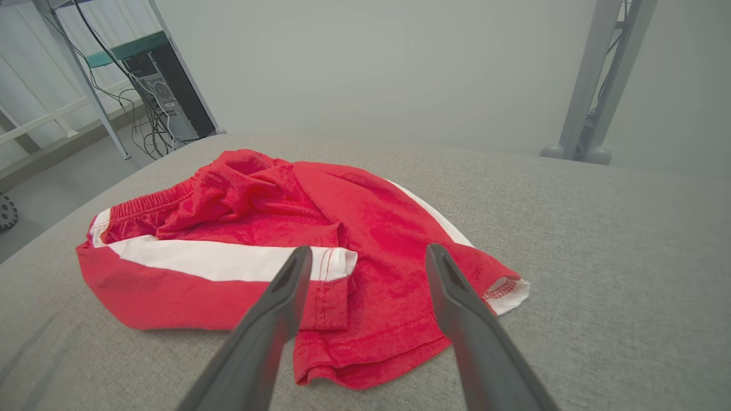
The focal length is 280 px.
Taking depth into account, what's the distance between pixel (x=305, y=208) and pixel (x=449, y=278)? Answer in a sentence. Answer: distance from pixel (x=305, y=208) to pixel (x=449, y=278) is roughly 191 millimetres
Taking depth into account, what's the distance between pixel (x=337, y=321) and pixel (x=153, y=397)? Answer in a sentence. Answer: distance from pixel (x=337, y=321) to pixel (x=153, y=397) is roughly 128 millimetres
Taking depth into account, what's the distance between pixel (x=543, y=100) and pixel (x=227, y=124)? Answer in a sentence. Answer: distance from pixel (x=543, y=100) to pixel (x=227, y=124) is roughly 864 millimetres
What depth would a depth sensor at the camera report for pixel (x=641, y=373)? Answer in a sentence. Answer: The range from the camera to pixel (x=641, y=373) is 133 millimetres.
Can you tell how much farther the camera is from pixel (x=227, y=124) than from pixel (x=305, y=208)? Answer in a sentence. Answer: The depth of pixel (x=227, y=124) minus the depth of pixel (x=305, y=208) comes out to 638 millimetres.
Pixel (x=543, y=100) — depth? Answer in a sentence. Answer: The z-distance from the camera to pixel (x=543, y=100) is 490 millimetres.
